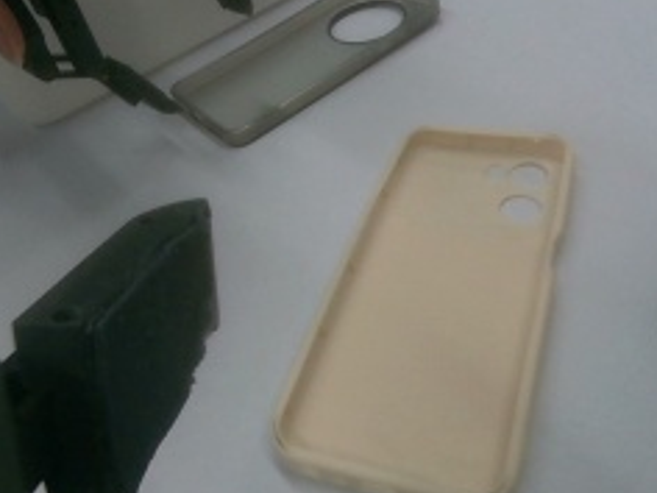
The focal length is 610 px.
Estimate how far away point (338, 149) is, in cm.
31.1
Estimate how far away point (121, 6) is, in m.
0.360
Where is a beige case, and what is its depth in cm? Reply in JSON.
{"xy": [405, 408], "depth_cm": 20.4}
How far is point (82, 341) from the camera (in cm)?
6.1
